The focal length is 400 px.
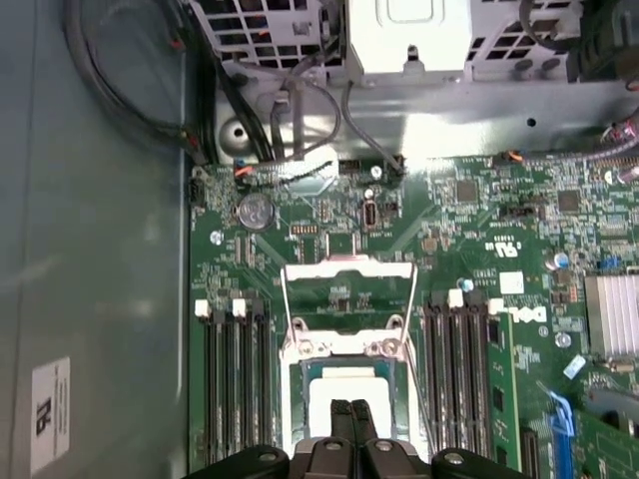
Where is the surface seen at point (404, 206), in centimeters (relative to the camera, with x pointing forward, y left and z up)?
(23.0, -4.9, 2.2)

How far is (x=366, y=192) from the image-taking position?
0.22 m

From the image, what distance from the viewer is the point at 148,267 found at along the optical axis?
18.7 cm

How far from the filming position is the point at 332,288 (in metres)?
0.23

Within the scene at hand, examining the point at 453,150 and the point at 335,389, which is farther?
the point at 453,150

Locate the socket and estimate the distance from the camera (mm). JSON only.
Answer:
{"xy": [298, 392], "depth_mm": 220}

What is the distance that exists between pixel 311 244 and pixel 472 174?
103 millimetres

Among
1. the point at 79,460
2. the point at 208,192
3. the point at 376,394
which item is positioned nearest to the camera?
the point at 79,460

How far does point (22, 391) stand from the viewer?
0.11 metres

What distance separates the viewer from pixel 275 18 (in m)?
0.20

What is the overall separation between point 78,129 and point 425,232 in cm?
17.5

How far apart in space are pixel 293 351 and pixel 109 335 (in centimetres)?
9.9

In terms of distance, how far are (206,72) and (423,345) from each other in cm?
21.6

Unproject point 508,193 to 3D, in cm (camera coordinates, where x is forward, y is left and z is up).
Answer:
(22.9, -11.0, 3.0)

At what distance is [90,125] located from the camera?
0.473 feet

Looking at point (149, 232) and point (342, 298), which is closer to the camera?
point (149, 232)

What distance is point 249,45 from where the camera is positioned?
22.3cm

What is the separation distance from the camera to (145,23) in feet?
0.62
